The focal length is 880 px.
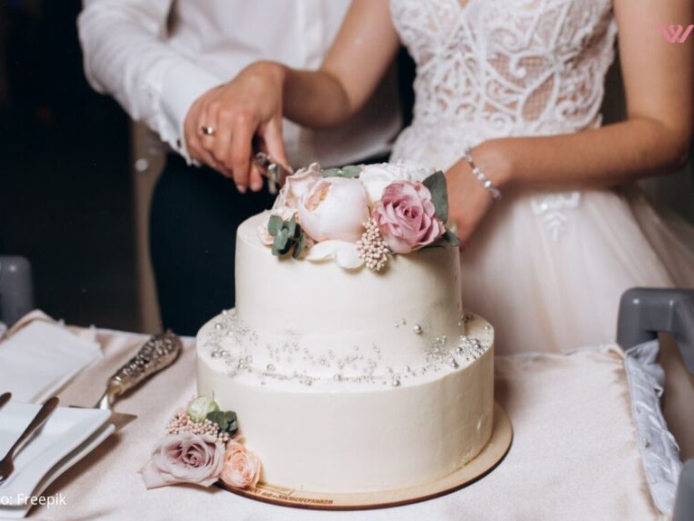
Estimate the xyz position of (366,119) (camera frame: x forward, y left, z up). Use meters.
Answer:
(1.85, -0.04, 0.29)

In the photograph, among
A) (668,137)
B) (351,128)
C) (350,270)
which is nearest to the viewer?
(350,270)

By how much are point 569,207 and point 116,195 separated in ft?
4.19

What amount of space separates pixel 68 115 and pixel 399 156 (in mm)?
910

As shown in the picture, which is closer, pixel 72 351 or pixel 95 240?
pixel 72 351

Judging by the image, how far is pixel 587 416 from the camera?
103 centimetres

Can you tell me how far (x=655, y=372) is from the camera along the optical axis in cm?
117

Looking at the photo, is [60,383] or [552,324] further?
[552,324]

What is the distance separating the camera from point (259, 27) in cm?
187

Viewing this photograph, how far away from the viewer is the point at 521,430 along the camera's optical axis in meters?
1.01

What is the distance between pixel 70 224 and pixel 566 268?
1.40 metres

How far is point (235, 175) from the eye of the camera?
1.29 m

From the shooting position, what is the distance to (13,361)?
119 centimetres

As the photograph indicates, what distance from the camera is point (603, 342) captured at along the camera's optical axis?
1.46 meters

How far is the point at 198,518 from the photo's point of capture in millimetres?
839

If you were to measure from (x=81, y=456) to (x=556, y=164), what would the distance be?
2.78ft

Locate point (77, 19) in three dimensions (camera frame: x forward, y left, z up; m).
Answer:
(2.06, 0.62, 0.55)

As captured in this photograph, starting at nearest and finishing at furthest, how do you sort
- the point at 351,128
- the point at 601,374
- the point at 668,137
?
the point at 601,374
the point at 668,137
the point at 351,128

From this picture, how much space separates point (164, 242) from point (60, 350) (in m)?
0.71

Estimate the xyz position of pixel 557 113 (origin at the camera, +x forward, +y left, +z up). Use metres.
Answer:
(1.49, -0.36, 0.25)

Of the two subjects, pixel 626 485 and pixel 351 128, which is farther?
pixel 351 128

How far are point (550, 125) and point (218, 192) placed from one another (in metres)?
0.71

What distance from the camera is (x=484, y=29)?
58.1 inches
